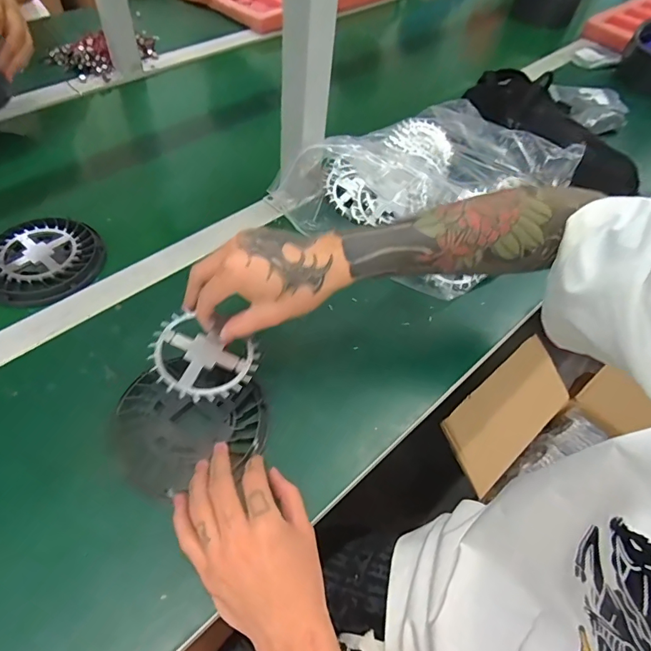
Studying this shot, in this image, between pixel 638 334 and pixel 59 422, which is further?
pixel 59 422

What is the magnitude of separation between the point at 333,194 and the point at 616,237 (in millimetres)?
332

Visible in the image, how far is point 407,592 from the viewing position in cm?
43.7

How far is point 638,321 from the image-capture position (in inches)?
12.64

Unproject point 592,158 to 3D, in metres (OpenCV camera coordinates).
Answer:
(0.350, -0.221, 0.626)

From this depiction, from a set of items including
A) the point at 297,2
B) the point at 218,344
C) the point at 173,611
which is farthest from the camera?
the point at 297,2

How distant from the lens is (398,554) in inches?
19.10

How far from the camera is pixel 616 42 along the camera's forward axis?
3.651ft

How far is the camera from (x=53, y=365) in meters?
0.406

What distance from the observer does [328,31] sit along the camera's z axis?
0.458 metres

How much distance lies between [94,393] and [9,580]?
15.2 centimetres

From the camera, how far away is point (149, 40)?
0.851 metres

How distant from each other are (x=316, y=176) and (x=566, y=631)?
535 millimetres

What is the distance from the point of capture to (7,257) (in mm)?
477

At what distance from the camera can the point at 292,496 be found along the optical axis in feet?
1.117

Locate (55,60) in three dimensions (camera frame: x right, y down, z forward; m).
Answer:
(-0.499, -0.484, 0.791)

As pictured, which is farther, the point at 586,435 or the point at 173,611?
the point at 586,435

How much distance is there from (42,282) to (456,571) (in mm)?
515

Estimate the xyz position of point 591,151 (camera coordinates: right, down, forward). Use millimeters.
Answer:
(344, -227, 618)

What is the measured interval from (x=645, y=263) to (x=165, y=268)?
1.466 ft

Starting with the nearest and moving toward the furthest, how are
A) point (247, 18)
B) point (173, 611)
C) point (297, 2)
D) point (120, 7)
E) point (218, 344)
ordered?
point (173, 611)
point (218, 344)
point (297, 2)
point (120, 7)
point (247, 18)

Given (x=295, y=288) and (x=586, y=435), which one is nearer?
(x=295, y=288)

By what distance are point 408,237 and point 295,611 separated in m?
0.278
